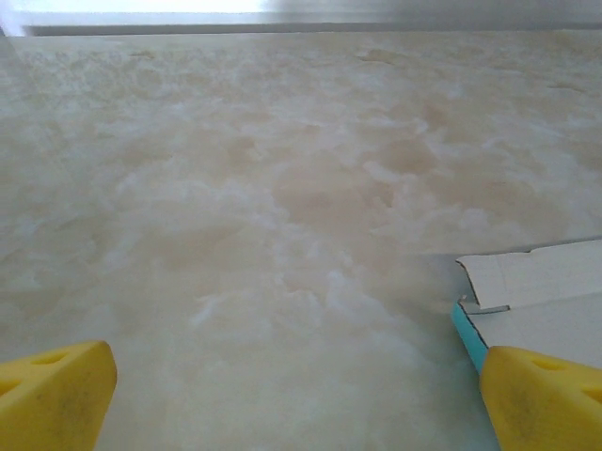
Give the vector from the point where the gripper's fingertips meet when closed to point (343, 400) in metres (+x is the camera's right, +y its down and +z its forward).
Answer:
(0.018, 0.034, 0.051)

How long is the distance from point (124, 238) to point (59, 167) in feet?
0.270

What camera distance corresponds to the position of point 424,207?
214 mm

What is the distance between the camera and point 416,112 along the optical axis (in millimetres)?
279

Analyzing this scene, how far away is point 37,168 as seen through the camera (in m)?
0.233

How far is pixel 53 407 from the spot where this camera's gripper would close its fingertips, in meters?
0.053

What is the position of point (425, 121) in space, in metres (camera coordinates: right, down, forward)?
(0.096, -0.078, 0.270)

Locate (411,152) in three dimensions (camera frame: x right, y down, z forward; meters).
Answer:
(0.078, -0.051, 0.247)

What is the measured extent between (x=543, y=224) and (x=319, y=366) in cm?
15.3

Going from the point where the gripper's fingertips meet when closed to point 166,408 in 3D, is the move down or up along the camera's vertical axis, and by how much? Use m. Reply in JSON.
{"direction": "down", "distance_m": 0.036}

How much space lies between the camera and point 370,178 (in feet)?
0.754

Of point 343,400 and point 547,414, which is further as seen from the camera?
point 343,400

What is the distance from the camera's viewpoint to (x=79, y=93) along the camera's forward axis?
293mm

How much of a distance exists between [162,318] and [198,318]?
0.016 m

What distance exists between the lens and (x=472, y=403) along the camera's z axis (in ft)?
0.475

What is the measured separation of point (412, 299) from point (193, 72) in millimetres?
261

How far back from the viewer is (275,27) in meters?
0.395

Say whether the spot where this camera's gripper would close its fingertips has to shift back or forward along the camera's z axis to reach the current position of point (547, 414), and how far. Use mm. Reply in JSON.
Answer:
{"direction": "back", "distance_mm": 23}

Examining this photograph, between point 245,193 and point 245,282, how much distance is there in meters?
0.062

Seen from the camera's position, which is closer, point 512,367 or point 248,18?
point 512,367

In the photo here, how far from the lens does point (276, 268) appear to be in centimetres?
18.6

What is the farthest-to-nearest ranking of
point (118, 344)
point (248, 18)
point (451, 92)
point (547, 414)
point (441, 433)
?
point (248, 18) → point (451, 92) → point (118, 344) → point (441, 433) → point (547, 414)

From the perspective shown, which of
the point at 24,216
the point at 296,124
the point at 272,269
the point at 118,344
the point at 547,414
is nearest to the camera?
the point at 547,414

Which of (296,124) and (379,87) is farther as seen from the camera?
(379,87)

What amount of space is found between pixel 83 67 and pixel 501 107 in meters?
0.352

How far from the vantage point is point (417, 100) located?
0.290 metres

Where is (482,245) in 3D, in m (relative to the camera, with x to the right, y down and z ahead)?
(0.100, 0.009, 0.196)
